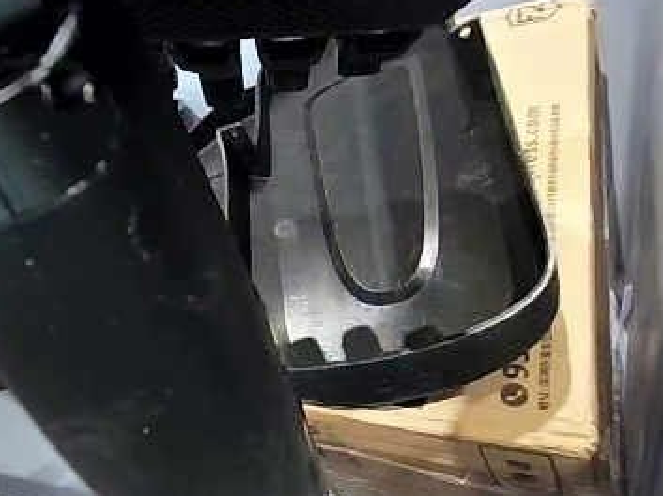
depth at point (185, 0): 6.0 centimeters
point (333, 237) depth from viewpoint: 24.4 centimeters
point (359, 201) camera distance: 25.0 centimeters
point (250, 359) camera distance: 7.8 centimeters
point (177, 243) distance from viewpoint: 6.3 centimeters
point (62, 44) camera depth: 4.9 centimeters
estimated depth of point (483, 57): 26.4 centimeters
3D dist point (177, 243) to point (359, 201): 18.9 centimeters
